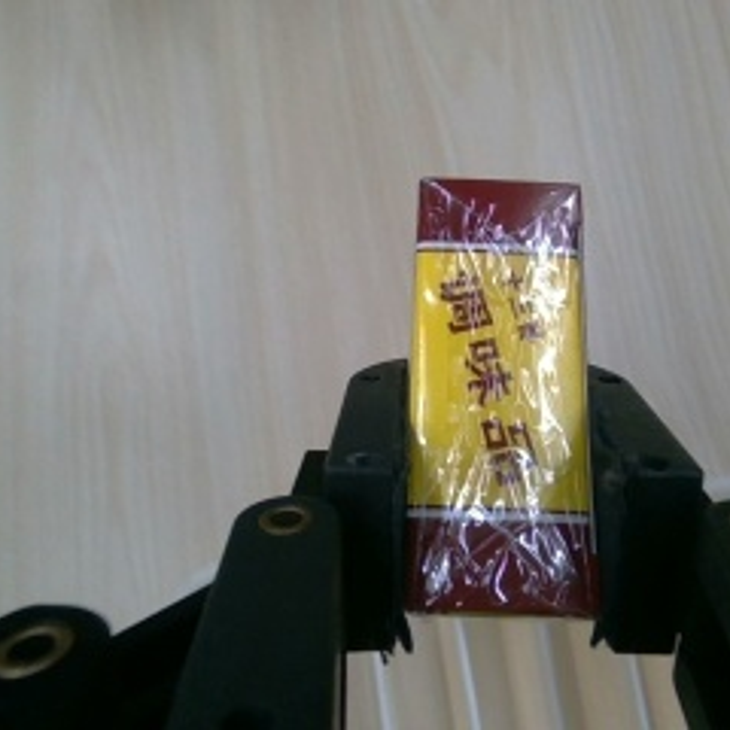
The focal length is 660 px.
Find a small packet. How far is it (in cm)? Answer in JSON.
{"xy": [500, 479], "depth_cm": 8.5}
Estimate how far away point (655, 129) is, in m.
0.305
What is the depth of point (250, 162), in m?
0.293
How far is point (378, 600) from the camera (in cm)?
7.7
